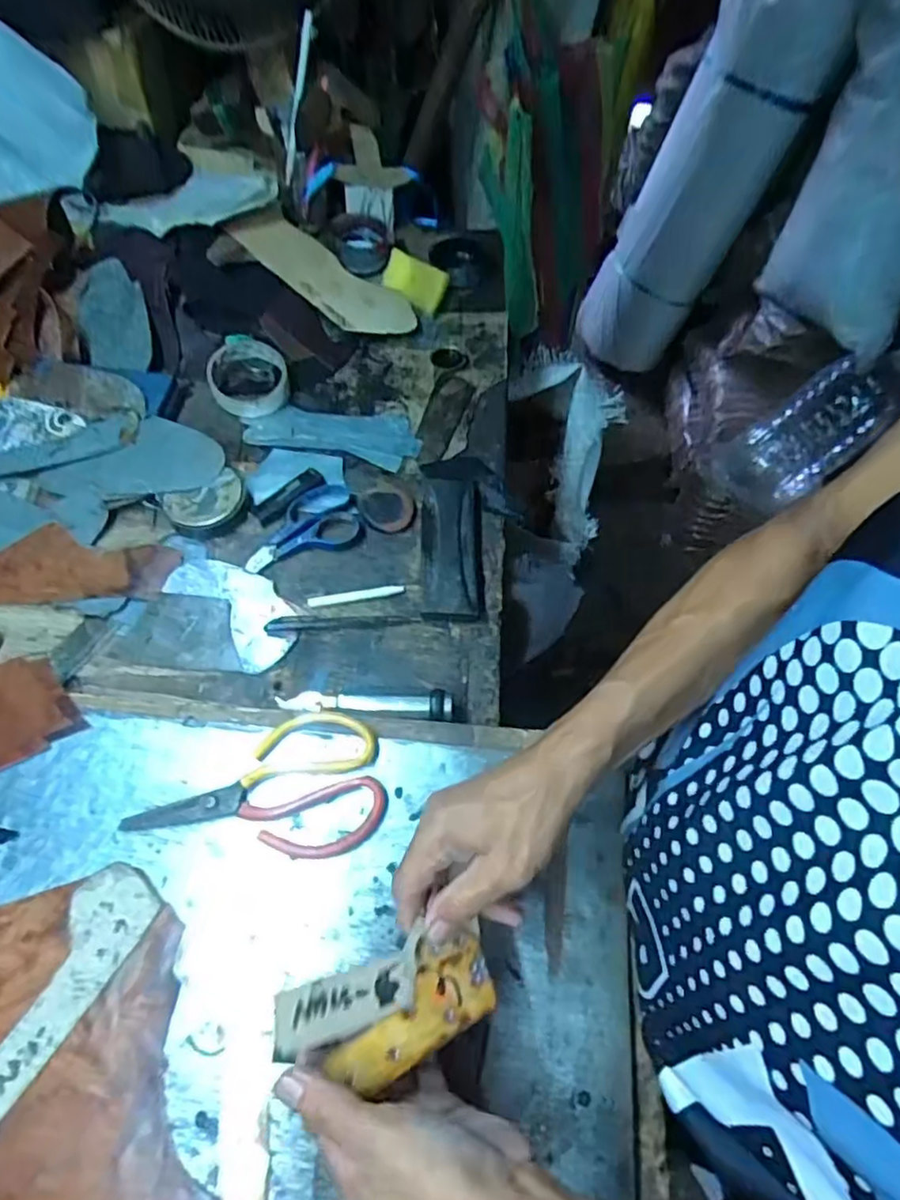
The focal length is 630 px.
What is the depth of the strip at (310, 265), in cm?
77.1
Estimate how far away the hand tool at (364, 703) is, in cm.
50.5
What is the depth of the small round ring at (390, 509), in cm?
61.5
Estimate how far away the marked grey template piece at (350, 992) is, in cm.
34.0
